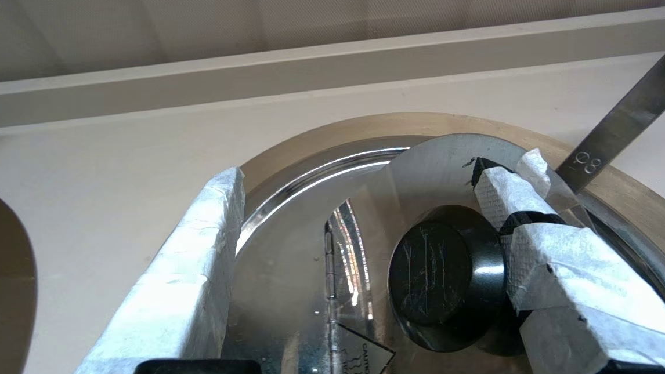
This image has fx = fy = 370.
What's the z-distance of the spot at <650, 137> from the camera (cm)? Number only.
21.7

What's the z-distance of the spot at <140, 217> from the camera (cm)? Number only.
20.2

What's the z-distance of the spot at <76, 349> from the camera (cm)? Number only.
16.2

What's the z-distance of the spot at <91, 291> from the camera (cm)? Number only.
17.8

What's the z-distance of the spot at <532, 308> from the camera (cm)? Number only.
7.9

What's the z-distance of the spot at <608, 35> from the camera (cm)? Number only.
24.7

